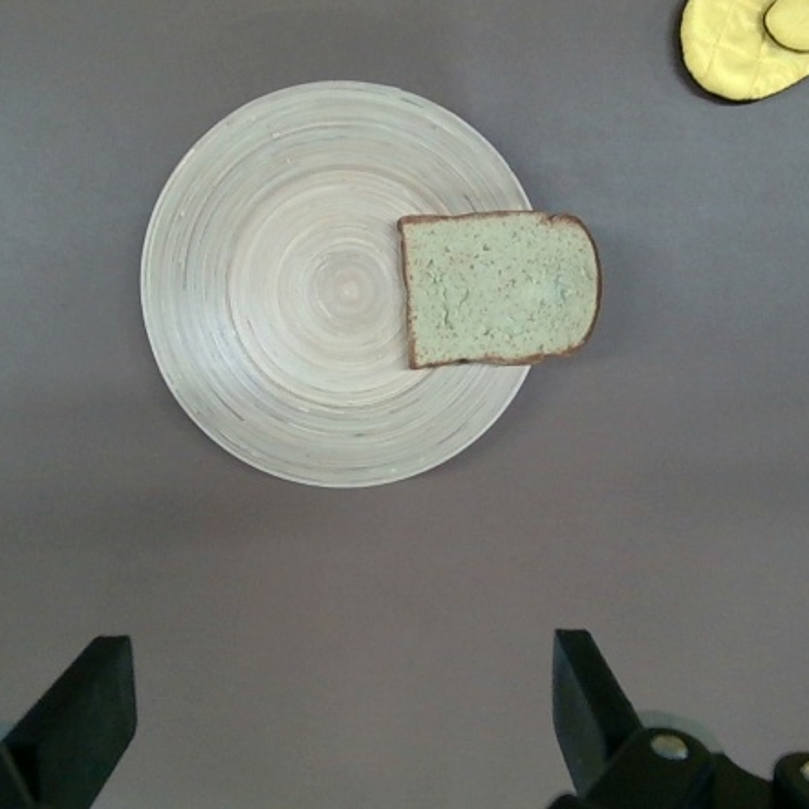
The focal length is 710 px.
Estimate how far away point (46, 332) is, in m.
0.569
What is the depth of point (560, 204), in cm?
55.6
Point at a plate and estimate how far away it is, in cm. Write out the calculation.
Pixel: (273, 297)
Endpoints: (332, 486), (336, 83)
Apparent size = √((336 - 332)² + (486 - 83)²) = 403 px
Actual size ≈ 30.4 cm
Depth = focal length × actual size / apparent size = 710 × 30.4 / 403 = 53.6 cm
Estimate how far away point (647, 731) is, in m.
0.109
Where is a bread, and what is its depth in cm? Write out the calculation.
Pixel: (502, 282)
Endpoints: (407, 293), (599, 282)
Apparent size = √((599 - 407)² + (293 - 282)²) = 192 px
Actual size ≈ 13.9 cm
Depth = focal length × actual size / apparent size = 710 × 13.9 / 192 = 51.4 cm
